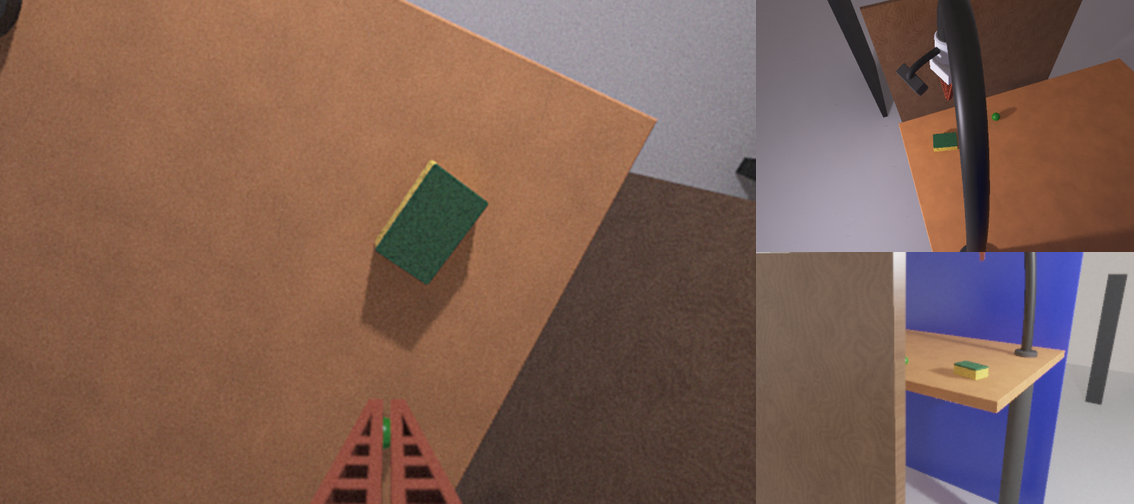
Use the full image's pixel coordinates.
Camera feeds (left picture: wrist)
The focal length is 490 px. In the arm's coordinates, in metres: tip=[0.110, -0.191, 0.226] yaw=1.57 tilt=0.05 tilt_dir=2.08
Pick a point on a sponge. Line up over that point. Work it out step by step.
Sponge: pixel (429, 223)
Spot straight below the gripper: (374, 212)
Error right in the image ≈ 0.047 m
Error up in the image ≈ -0.003 m
Image right, in the arm's axes = (cos(yaw), sin(yaw)) = (cos(1.57), sin(1.57)) = (0.001, 1.000)
Image up, in the arm's axes = (-sin(yaw), cos(yaw)) = (-1.000, 0.001)
Move = error right × image right + error up × image up = 0.047 × (0.001, 1.000) + (-0.003) × (-1.000, 0.001) = (0.003, 0.047) m
Goal = tip + move = (0.110, -0.191) + (0.003, 0.047) = (0.113, -0.144) m
Distance to move = √(0.003² + 0.047²) = 0.047 m
Already lined up (within 0.02 m)? 0.047 ≥ 0.02, so no
